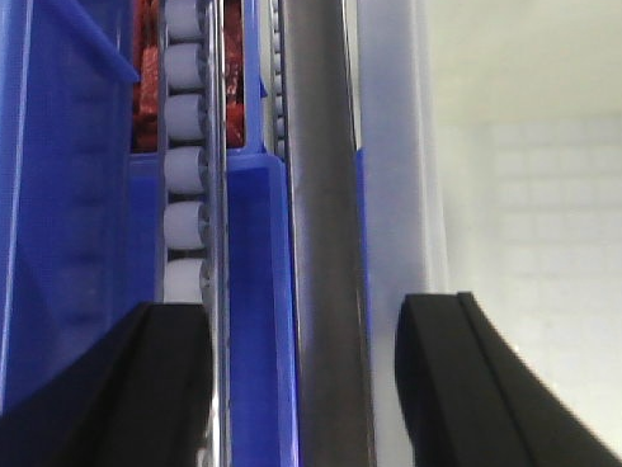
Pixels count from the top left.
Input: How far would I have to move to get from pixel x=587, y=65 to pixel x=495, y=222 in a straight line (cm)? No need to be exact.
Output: 10 cm.
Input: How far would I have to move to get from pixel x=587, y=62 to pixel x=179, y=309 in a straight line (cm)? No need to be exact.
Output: 24 cm.
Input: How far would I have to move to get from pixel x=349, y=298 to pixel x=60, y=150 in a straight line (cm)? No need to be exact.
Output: 16 cm.
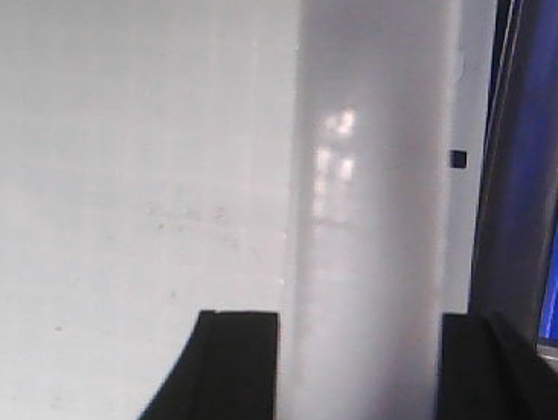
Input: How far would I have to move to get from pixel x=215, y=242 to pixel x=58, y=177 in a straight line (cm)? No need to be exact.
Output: 7 cm.
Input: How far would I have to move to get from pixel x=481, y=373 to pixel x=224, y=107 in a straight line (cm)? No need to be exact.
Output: 23 cm.
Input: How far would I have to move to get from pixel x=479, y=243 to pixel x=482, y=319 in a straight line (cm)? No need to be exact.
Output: 26 cm.
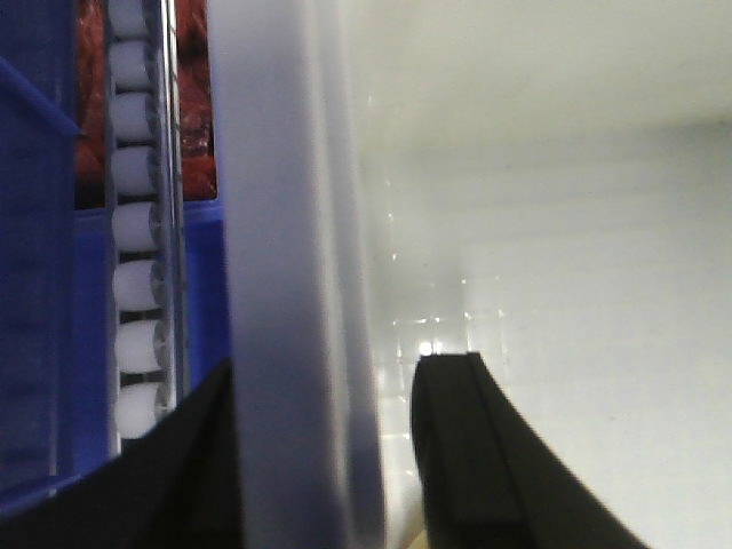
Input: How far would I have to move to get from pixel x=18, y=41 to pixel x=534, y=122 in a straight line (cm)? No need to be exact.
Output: 27 cm.
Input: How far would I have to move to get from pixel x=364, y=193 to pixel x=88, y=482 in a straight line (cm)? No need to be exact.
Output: 26 cm.
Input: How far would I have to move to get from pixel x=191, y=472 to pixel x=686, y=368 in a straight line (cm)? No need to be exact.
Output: 30 cm.
